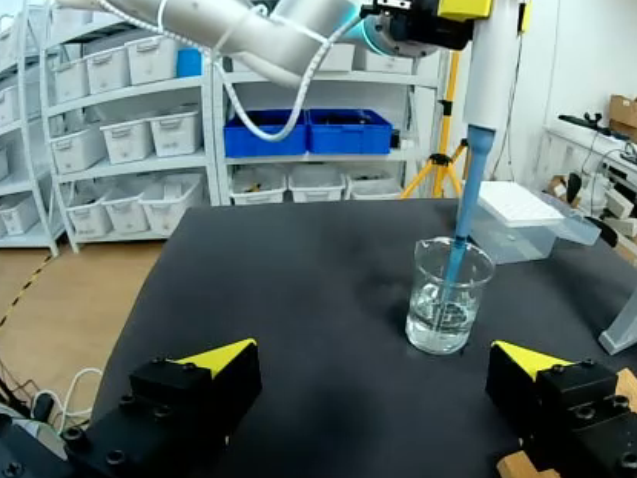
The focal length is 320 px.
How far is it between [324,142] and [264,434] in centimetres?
148.1

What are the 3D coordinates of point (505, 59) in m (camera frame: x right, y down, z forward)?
(0.110, -0.112, 0.152)

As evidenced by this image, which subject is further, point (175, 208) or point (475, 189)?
point (175, 208)

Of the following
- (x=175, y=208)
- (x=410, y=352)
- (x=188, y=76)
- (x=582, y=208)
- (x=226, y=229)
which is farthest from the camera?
(x=582, y=208)

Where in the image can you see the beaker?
(448, 297)

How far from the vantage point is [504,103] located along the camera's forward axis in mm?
167

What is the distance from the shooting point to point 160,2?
31.2cm

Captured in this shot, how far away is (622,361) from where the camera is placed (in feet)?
0.64

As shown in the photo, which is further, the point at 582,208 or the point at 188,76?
the point at 582,208

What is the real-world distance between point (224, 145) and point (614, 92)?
11.214 ft

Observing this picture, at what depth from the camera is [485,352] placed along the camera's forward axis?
0.25m

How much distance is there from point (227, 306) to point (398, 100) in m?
2.05

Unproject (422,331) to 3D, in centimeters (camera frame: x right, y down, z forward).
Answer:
(8.3, 7.6, 24.7)

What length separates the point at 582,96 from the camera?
193.5cm

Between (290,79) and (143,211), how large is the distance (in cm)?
161.6

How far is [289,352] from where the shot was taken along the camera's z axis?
26.3 centimetres

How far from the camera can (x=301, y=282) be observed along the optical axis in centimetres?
34.7

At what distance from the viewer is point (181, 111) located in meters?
1.79
